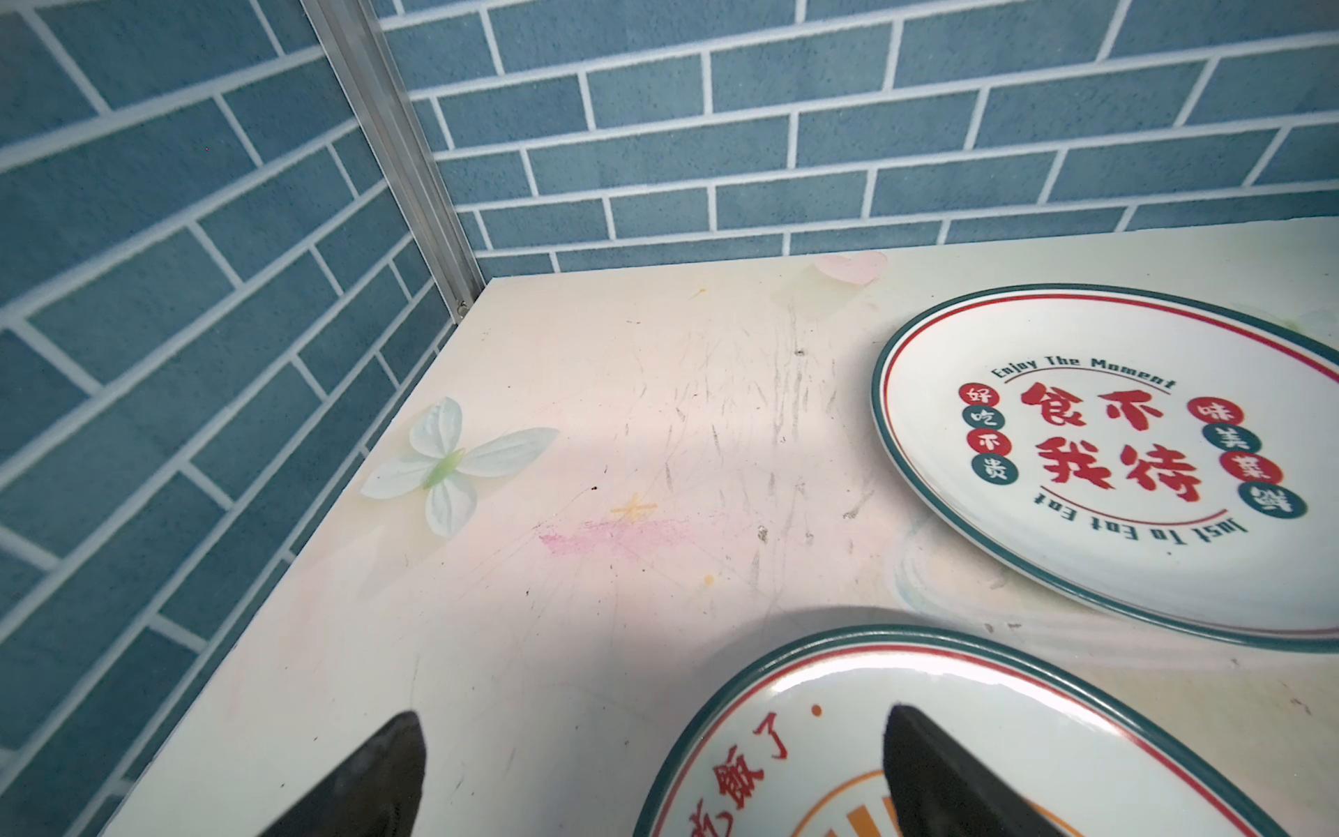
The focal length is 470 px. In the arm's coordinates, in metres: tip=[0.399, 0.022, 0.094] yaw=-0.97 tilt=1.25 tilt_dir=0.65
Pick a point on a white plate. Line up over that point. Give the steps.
White plate: pixel (1109, 428)
Where the gripper would land: (677, 811)
Offset right in the image ≈ 0.218 m
Offset up in the image ≈ 0.140 m
Image right, in the arm's axes = (cos(yaw), sin(yaw)) = (cos(-0.97), sin(-0.97)) = (0.565, -0.825)
Image up, in the arm's axes = (-sin(yaw), cos(yaw)) = (0.825, 0.565)
Move = offset right × image right + offset up × image up = 0.218 × (0.565, -0.825) + 0.140 × (0.825, 0.565) = (0.239, -0.101) m
Goal = tip + move = (0.399, 0.022) + (0.239, -0.101) = (0.638, -0.079) m
Length of the move = √(0.239² + (-0.101)²) = 0.259 m
Lined up already (within 0.02 m)? 0.259 ≥ 0.02, so no
